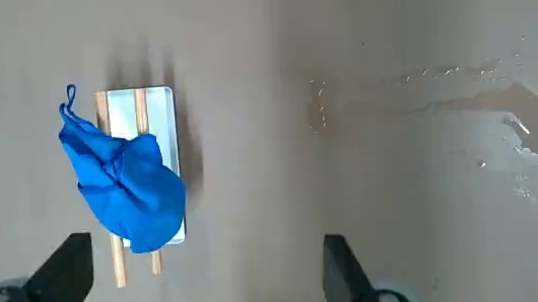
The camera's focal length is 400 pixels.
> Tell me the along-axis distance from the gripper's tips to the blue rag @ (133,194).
approx. 28.4 cm
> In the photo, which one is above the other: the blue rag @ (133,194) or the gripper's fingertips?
the blue rag @ (133,194)
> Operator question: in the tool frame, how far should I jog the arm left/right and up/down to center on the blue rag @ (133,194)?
left: 10.8 cm, then down: 7.9 cm
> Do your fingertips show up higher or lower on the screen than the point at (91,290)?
higher
